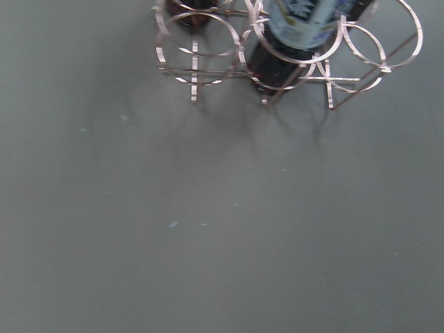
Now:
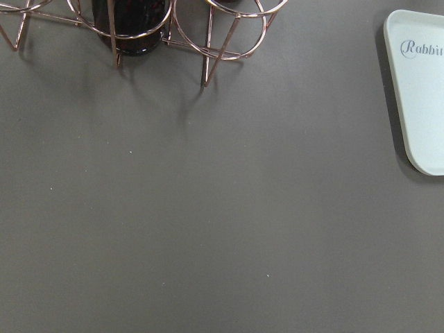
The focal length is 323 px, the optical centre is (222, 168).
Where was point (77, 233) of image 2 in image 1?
[258, 233]
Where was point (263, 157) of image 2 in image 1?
[380, 161]
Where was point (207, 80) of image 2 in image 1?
[333, 107]
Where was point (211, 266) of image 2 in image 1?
[354, 250]
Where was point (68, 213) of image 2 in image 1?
[249, 219]
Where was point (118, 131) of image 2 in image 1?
[273, 154]
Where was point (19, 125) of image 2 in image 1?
[206, 159]
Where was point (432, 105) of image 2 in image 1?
out of view
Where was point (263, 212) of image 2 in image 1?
[386, 205]
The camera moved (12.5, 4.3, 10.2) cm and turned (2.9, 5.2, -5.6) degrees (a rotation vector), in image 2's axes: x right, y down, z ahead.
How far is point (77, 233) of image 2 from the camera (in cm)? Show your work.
Match in image 1: (258, 233)
Lens distortion: small
Corrected for the turn = (258, 233) rotated by (-2.9, -5.2, 5.6) degrees = (221, 252)
Disparity in x = 221 - 77 = 144 px
Pixels from centre = 221 - 222 = -1 px
Depth = (focal length × move right - pixels from centre × move ahead) / disparity = (323 × 12.5 - (-1) × 10.2) / 144 = (4037.5 - (-10.2)) / 144 = 4047.7 / 144 = 28.1 cm
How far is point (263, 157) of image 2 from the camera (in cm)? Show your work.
Match in image 1: (380, 161)
Lens distortion: small
Corrected for the turn = (380, 161) rotated by (-2.9, -5.2, 5.6) degrees = (344, 191)
Disparity in x = 344 - 263 = 81 px
Pixels from centre = 344 - 222 = 122 px
Depth = (focal length × move right - pixels from centre × move ahead) / disparity = (323 × 12.5 - 122 × 10.2) / 81 = (4037.5 - 1244.4) / 81 = 2793.1 / 81 = 34.5 cm
